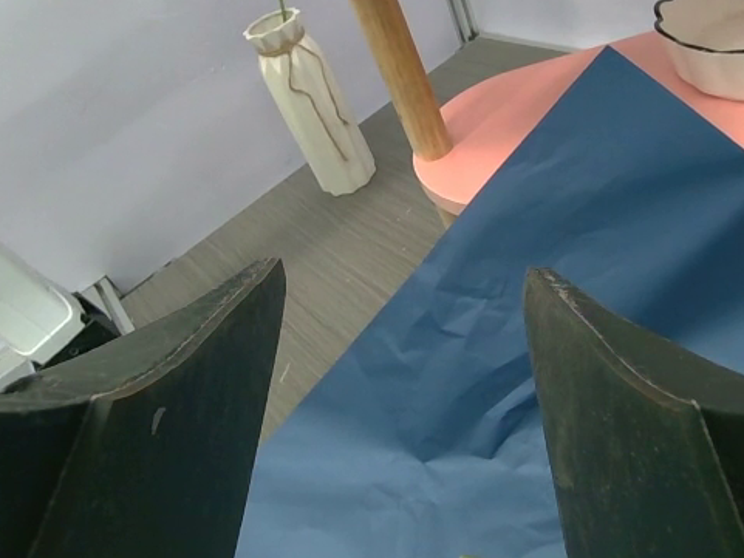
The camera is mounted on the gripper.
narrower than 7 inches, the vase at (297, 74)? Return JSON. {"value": true}
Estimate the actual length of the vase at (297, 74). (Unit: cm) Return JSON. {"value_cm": 24.6}
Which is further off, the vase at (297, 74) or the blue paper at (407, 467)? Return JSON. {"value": "vase"}
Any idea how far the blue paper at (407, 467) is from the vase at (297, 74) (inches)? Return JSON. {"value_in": 17.5}
